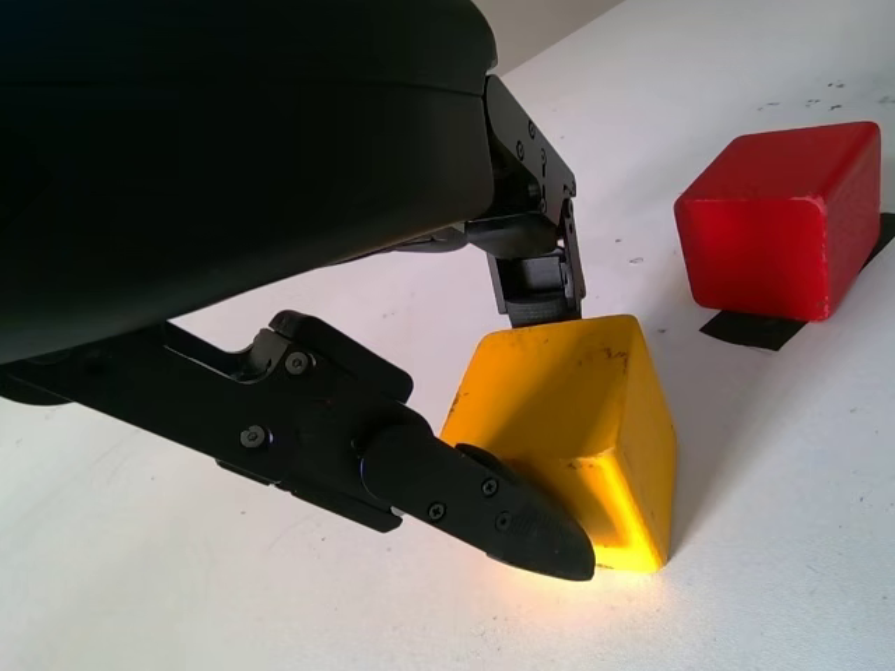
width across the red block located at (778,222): 6 centimetres
